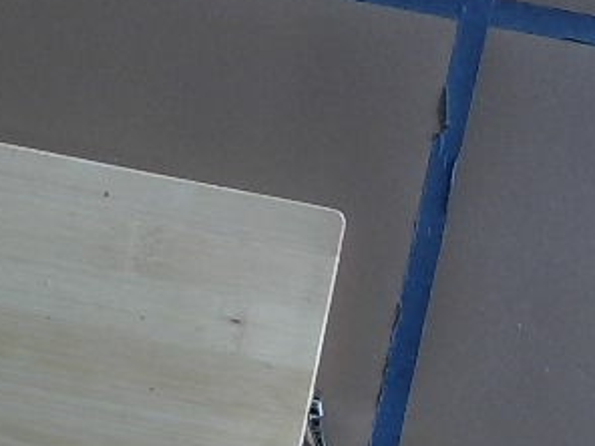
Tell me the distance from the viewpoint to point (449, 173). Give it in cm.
It's 33.5 centimeters away.
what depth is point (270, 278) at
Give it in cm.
Approximately 32.3 centimeters.
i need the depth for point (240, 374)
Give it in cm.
Somewhere near 32.1 centimeters.
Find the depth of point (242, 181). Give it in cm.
Close to 33.4 centimeters.
